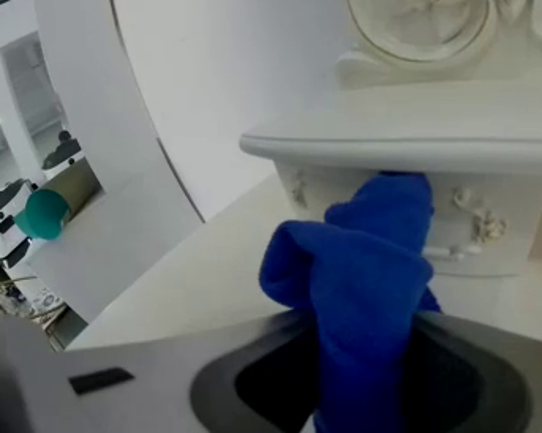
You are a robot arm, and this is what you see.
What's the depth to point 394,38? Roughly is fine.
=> Around 14 cm.
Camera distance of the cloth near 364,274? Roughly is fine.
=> Around 7 cm.
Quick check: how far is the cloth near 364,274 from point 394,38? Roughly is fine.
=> Around 18 cm.
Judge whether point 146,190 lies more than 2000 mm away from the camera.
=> No.
